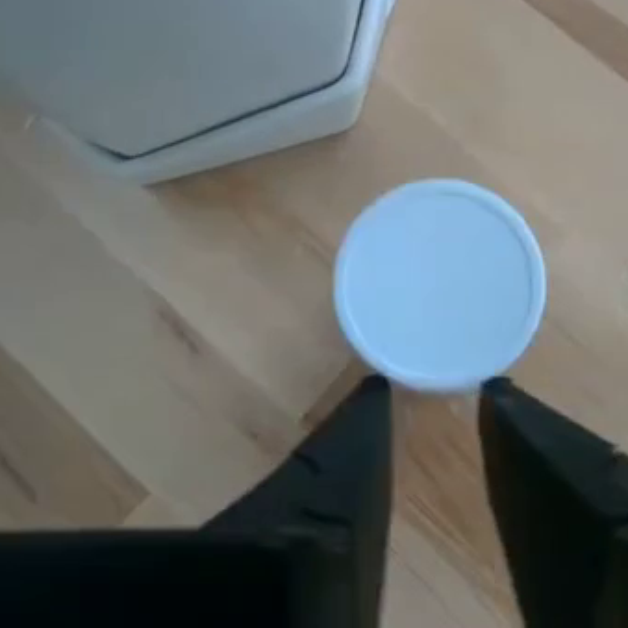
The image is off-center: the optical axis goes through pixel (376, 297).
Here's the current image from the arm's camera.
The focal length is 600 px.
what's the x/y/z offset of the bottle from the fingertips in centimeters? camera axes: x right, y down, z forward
(-0.2, -2.1, -1.2)

